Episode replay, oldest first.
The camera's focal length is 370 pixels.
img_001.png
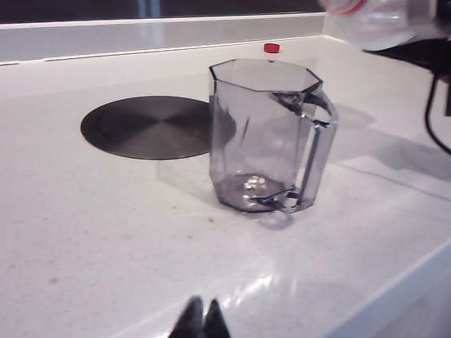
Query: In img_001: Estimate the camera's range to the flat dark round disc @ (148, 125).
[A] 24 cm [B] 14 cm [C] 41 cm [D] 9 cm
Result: C
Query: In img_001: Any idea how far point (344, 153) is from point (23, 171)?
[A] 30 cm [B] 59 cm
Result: A
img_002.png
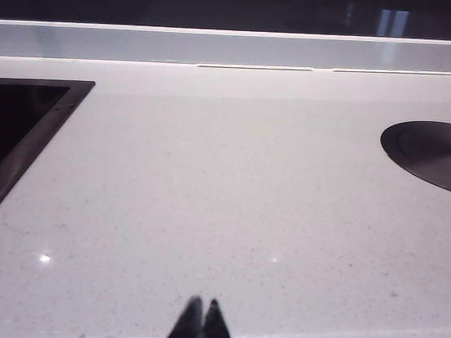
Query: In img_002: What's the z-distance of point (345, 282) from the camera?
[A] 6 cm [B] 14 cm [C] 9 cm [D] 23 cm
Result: D
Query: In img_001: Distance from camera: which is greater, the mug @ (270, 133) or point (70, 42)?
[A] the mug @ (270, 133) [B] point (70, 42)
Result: B
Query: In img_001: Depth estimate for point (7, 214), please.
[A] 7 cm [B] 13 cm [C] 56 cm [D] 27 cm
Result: D
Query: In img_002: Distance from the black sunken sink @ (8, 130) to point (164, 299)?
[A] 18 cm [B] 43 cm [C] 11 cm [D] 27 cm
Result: D
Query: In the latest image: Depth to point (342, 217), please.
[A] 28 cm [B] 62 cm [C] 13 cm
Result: A
